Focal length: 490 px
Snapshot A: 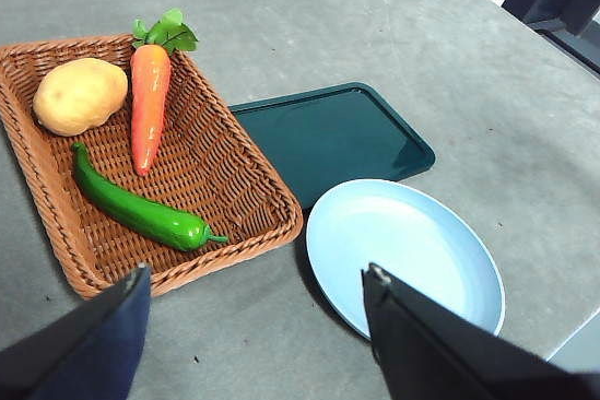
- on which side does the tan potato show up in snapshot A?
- Left
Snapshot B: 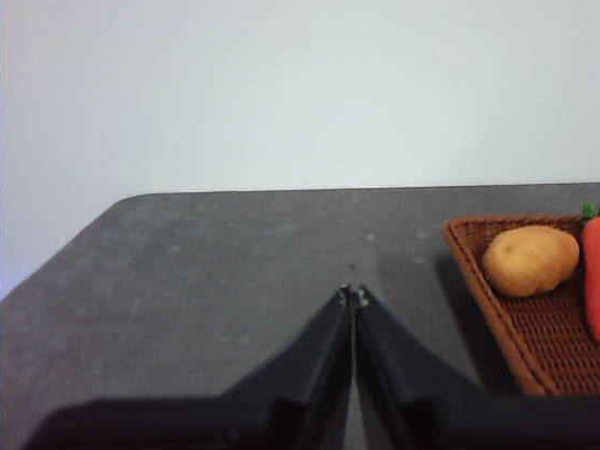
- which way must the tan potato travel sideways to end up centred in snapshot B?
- Left
